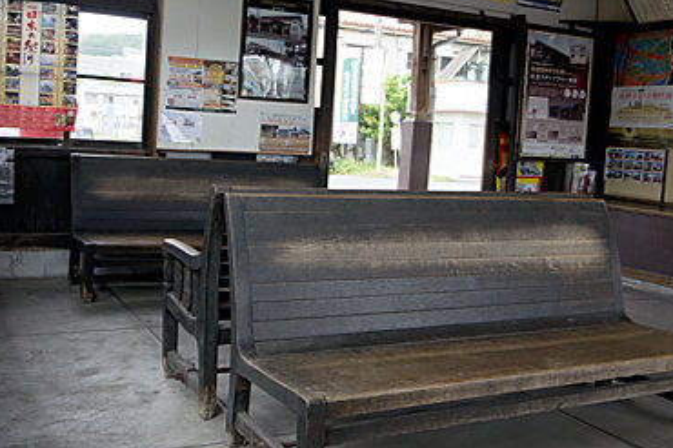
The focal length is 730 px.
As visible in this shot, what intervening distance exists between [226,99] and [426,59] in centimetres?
433

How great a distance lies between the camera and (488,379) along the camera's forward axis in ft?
7.30

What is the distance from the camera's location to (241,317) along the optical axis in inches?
89.4

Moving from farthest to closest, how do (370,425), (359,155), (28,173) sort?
(359,155), (28,173), (370,425)

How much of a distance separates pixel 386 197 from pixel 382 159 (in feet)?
55.3

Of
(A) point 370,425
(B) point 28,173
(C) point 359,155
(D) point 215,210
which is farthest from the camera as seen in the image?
(C) point 359,155

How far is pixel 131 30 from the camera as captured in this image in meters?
4.99

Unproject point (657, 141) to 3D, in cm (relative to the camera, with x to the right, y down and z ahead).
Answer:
(283, -74, 657)

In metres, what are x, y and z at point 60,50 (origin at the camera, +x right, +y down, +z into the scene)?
(-1.86, -1.17, 4.72)

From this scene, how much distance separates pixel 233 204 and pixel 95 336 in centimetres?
168

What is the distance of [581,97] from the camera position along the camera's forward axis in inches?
275

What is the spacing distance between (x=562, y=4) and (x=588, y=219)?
4370 millimetres

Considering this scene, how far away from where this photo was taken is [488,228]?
2.83 m

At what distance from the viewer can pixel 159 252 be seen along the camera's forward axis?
430 cm

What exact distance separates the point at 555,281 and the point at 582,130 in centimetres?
446

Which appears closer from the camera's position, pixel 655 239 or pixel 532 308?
pixel 532 308

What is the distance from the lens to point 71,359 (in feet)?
10.6

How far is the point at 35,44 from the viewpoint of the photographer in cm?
464

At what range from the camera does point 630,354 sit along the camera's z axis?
2610 millimetres

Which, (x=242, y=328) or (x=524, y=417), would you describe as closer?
(x=242, y=328)

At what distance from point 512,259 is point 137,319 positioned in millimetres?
2132

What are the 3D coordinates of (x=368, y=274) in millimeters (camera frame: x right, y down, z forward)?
(107, 169, 2527)

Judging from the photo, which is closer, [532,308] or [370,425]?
[370,425]
